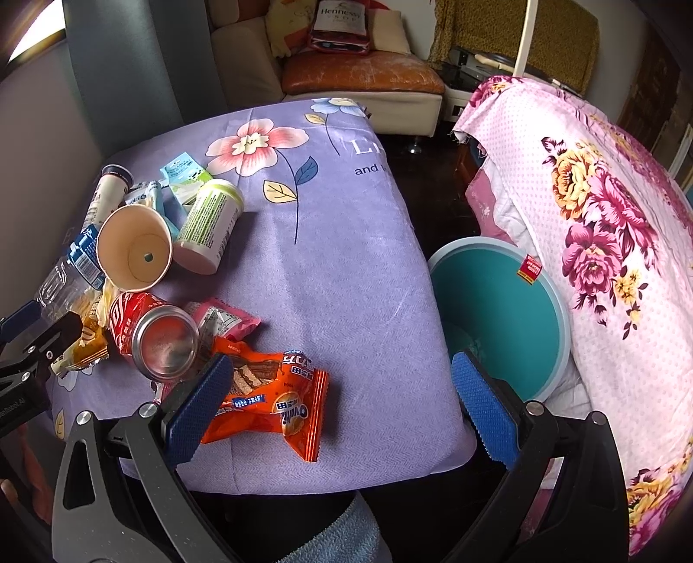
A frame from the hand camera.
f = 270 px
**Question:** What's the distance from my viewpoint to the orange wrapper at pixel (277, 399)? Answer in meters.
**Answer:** I'd estimate 0.145 meters.

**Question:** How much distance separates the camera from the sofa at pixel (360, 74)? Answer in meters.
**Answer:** It's roughly 0.768 meters from the lens.

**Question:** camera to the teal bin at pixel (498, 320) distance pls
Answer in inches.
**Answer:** 15.8 inches, roughly.

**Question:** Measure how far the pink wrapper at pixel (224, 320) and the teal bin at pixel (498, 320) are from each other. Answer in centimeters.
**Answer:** roughly 42.2 centimeters

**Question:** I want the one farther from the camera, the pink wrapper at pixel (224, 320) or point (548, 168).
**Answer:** That would be point (548, 168).

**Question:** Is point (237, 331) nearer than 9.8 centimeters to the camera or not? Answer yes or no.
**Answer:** No

